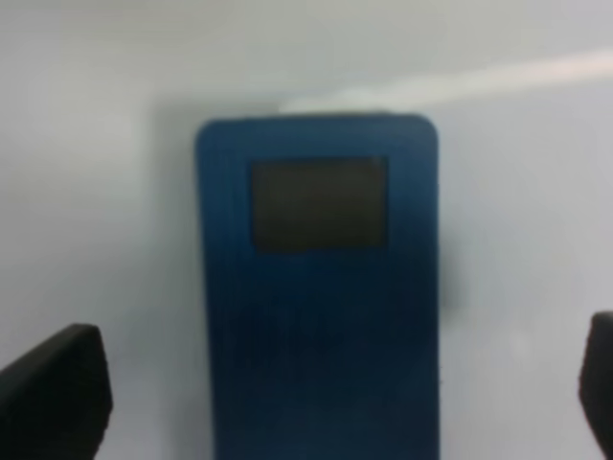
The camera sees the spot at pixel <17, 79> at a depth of 15 centimetres.
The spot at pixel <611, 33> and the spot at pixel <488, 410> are 11 centimetres apart.
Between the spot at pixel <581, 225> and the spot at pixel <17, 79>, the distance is 15 centimetres.
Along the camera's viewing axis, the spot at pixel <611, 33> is 16 centimetres out.
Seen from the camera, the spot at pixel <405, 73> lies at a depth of 15 centimetres.
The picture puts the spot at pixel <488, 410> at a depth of 16 centimetres.
